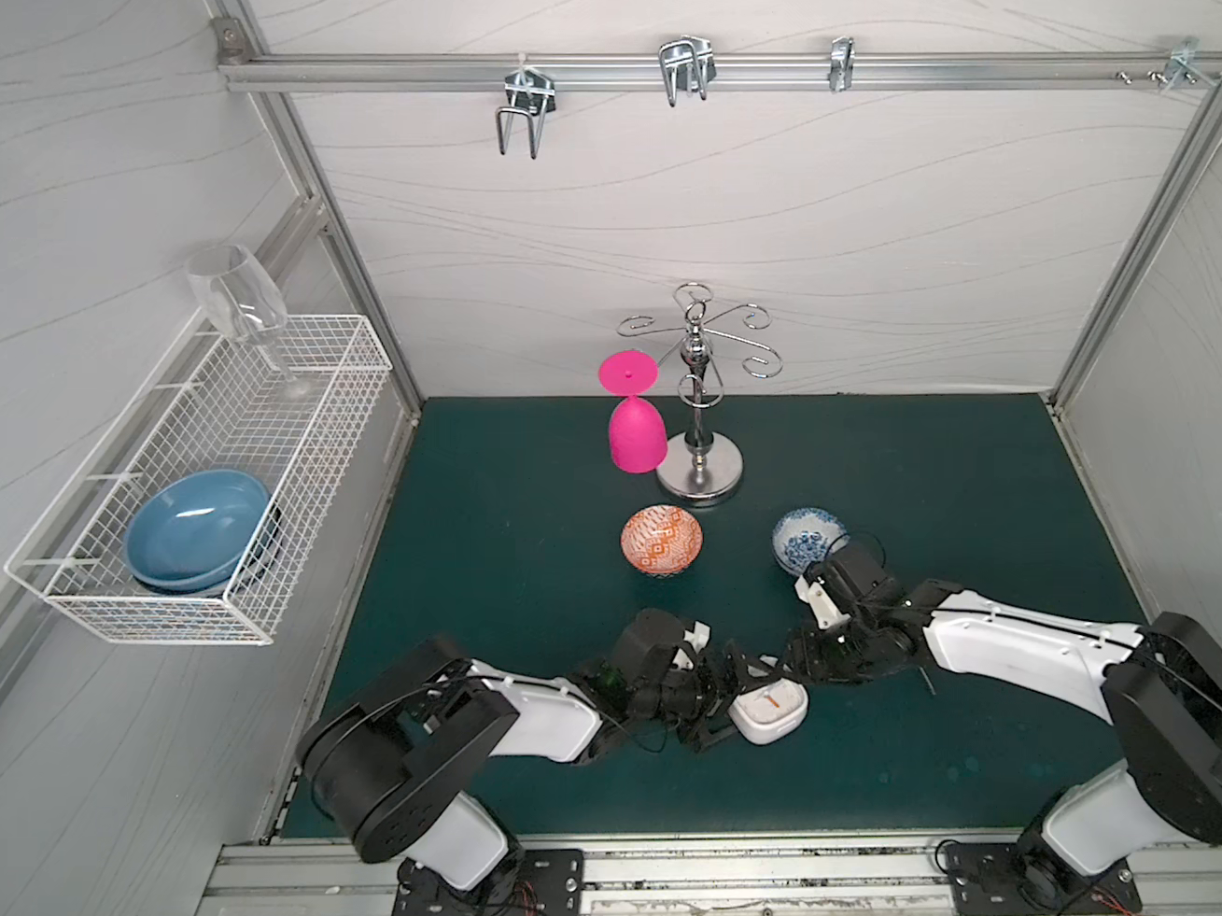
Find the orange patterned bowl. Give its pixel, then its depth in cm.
(664, 539), 102.3 cm
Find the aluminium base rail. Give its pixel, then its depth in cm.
(629, 880), 76.1 cm
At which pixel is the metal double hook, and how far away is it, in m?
(531, 91), 0.795 m
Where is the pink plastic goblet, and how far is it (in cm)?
(640, 437), 92.5 cm
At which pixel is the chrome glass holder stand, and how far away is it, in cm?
(701, 467), 111.4 cm
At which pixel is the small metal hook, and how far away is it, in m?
(842, 69), 0.794 m
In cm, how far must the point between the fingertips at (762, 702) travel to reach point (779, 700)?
2.3
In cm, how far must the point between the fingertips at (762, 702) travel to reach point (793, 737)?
5.9
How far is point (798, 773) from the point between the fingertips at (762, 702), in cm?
9.4
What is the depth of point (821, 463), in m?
1.136
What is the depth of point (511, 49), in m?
0.809
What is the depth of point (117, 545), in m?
0.595
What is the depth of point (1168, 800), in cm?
46.8
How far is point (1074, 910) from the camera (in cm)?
73.3
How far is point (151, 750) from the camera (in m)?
0.678
